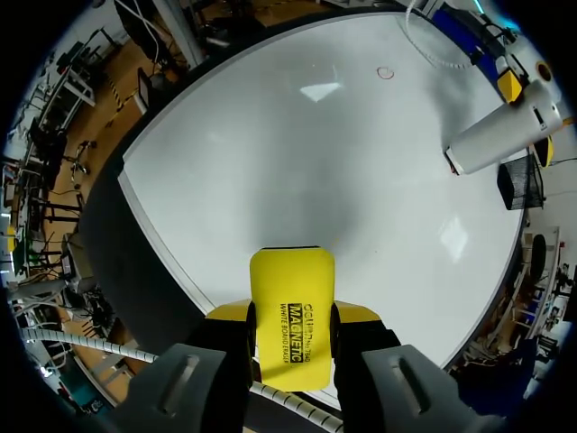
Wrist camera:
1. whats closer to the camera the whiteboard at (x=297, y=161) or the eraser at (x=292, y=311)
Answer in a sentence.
The eraser is the nearer one.
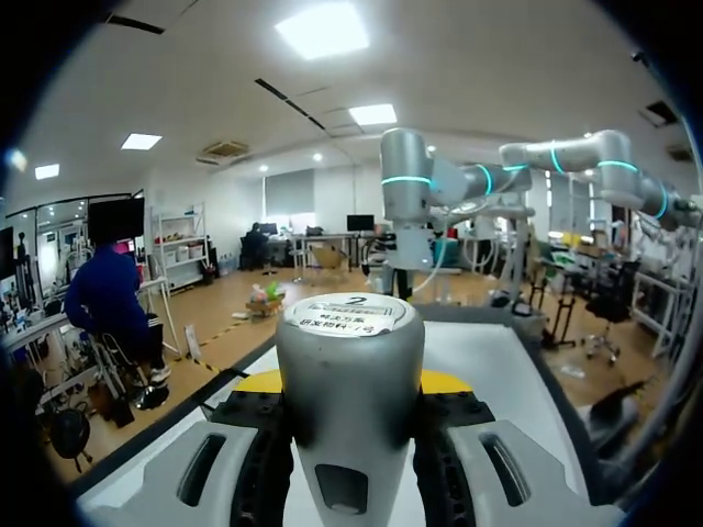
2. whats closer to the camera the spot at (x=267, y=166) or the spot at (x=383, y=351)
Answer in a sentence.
The spot at (x=383, y=351) is the nearer one.
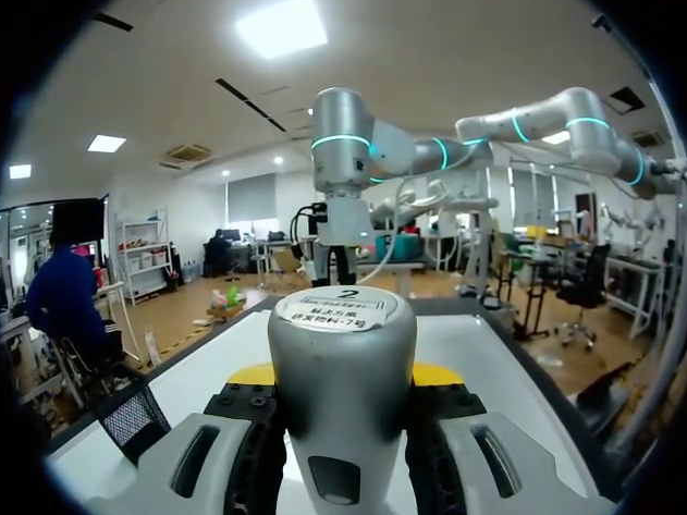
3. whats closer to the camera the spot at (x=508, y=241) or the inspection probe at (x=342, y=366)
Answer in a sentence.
The inspection probe at (x=342, y=366) is the nearer one.
